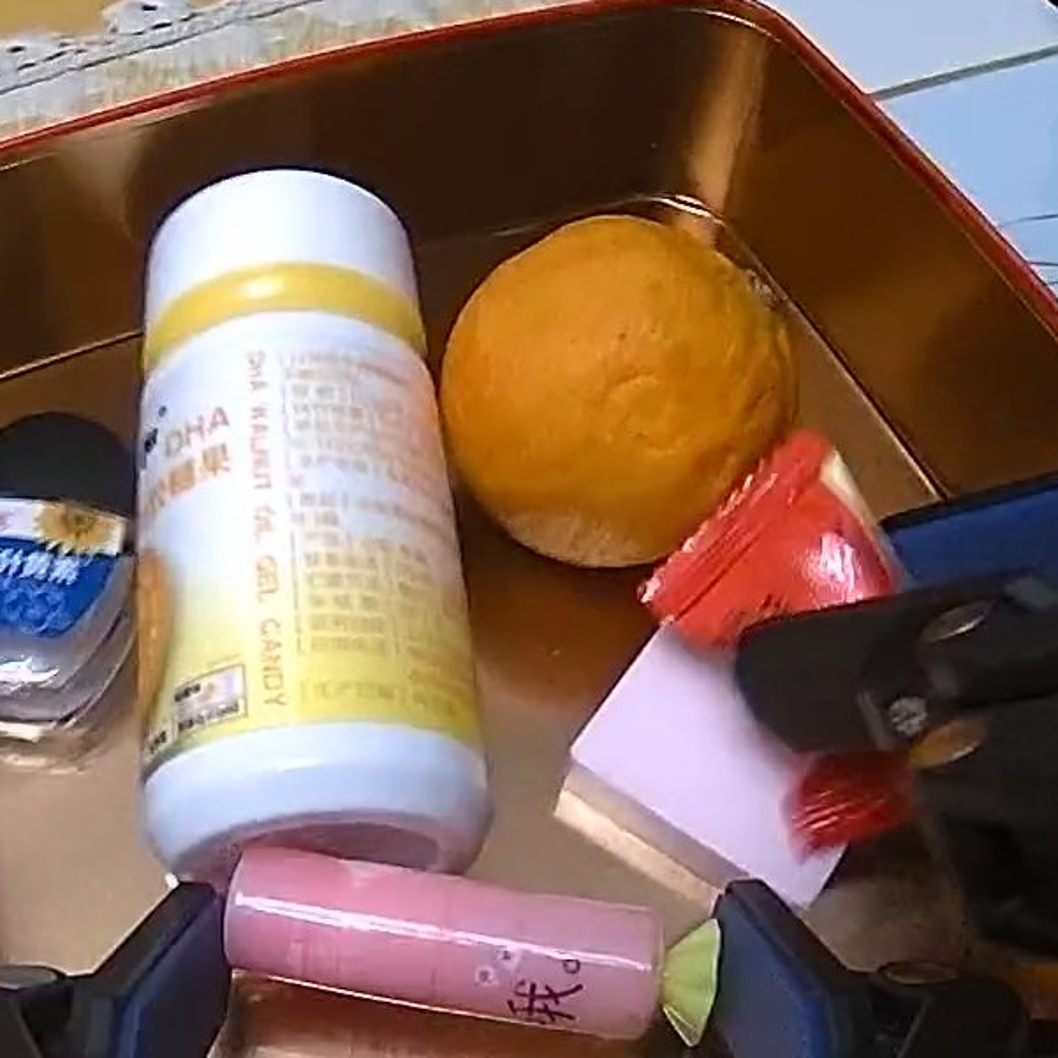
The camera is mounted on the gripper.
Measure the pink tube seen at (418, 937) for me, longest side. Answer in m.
It's about 0.050 m long.
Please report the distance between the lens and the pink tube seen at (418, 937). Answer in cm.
Depth: 14.6 cm.
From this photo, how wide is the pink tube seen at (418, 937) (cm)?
Best guess: 1.6 cm.
